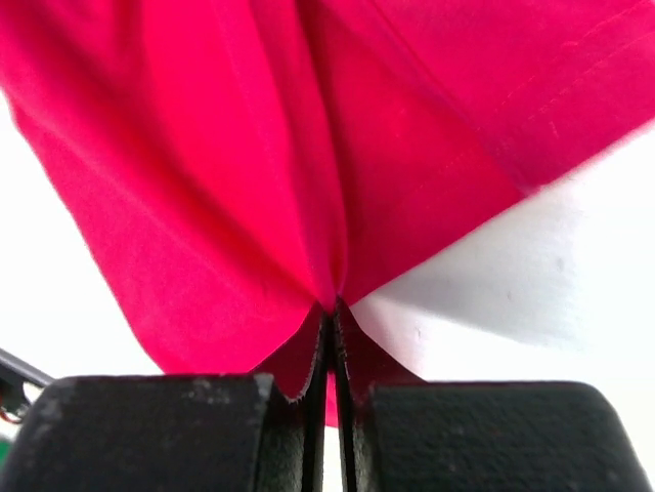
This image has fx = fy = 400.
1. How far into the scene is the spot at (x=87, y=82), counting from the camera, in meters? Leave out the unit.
0.146
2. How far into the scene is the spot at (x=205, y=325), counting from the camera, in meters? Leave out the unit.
0.177
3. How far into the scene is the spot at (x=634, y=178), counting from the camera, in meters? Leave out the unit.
0.107
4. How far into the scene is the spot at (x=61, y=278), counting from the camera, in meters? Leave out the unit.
0.265
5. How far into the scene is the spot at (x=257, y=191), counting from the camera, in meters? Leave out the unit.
0.147
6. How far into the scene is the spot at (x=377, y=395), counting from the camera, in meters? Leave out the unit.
0.035
